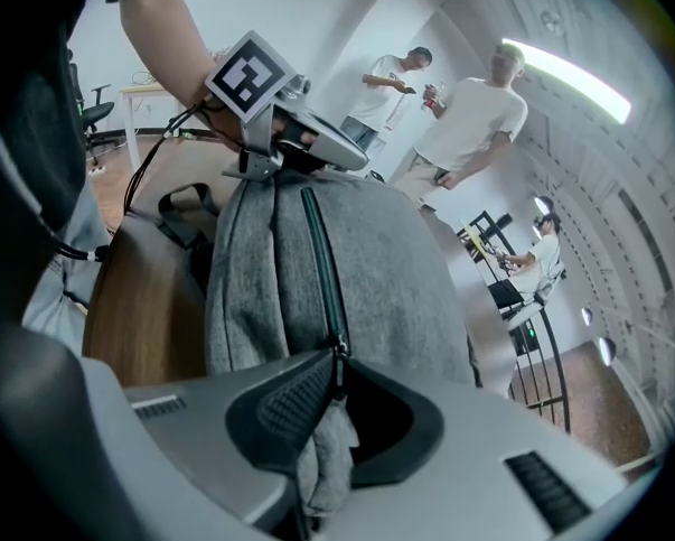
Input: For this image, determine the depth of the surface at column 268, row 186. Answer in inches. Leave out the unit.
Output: 7.4
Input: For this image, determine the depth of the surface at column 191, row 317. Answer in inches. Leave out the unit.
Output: 6.0
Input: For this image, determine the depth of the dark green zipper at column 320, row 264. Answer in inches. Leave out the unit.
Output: 5.4
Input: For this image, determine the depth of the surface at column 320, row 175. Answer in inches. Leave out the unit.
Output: 9.6
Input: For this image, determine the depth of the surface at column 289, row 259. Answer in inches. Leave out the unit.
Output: 5.3
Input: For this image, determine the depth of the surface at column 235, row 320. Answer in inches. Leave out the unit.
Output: 4.6
